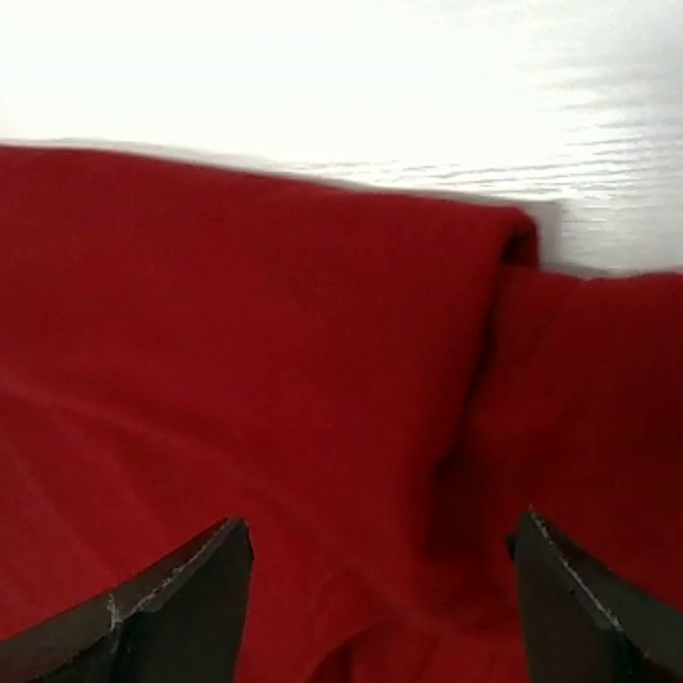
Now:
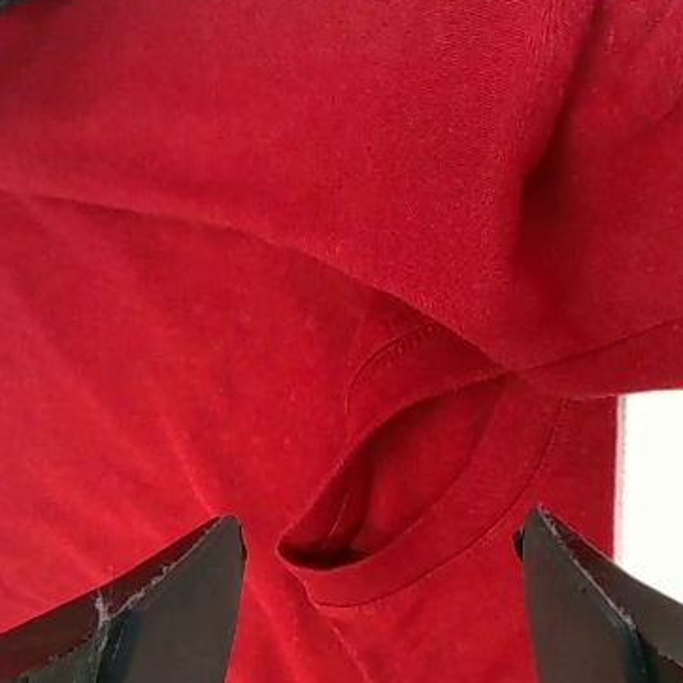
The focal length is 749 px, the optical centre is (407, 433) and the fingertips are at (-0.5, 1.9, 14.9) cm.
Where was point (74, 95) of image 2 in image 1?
[63, 329]
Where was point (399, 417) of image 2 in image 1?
[361, 633]
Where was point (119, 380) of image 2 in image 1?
[125, 556]
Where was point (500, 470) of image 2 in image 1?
[455, 676]
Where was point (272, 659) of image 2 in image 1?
out of view
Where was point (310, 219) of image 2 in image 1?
[262, 459]
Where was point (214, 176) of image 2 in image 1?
[179, 410]
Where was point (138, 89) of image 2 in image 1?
[113, 330]
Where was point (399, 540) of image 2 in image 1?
out of view
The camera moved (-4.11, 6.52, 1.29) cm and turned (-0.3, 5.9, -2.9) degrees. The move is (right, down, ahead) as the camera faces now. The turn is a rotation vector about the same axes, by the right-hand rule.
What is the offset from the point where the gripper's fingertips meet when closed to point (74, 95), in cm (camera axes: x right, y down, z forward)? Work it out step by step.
Match in image 1: (63, 329)
Lens distortion: small
Without the rotation = (63, 329) rotated by (0.3, -5.9, 2.9) degrees = (-29, 299)
Parallax in y = 299 − 95 = 204 px
Pixels from centre = 299 − 433 = -134 px
Depth = (focal length × move down − pixels from centre × move ahead) / parallax = (749 × 6.52 − (-134) × 1.29) / 204 = (4883.48 − (-172.86)) / 204 = 5056.34 / 204 = 24.8 cm
Right of the camera ≈ -11.2 cm
Down from the camera ≈ -11.4 cm
From the fingertips = (right, down, depth) − fingertips = (-11.2, -11.4, 24.8) − (-0.5, 1.9, 14.9) = (-10.7, -13.3, 9.9) cm
Would closing now pinch that exact spot? no
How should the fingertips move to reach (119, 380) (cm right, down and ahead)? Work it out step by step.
Match in image 1: (125, 556)
Lens distortion: small
Without the rotation = (125, 556) rotated by (0.3, -5.9, 2.9) degrees = (27, 541)
Parallax in y = 541 − 380 = 161 px
Pixels from centre = 541 − 433 = 108 px
Depth = (focal length × move down − pixels from centre × move ahead) / parallax = (749 × 6.52 − 108 × 1.29) / 161 = (4883.48 − 139.32) / 161 = 4744.16 / 161 = 29.5 cm
Right of the camera = (x − centre x) × depth / focal length = (119 − 407) × 29.5 / 749 = -11.3 cm
Down from the camera = (y − centre y) × depth / focal length = (380 − 433) × 29.5 / 749 = -2.1 cm
From the fingertips = (right, down, depth) − fingertips = (-11.3, -2.1, 29.5) − (-0.5, 1.9, 14.9) = (-10.8, -4.0, 14.6) cm
Would closing now pinch that exact spot? no
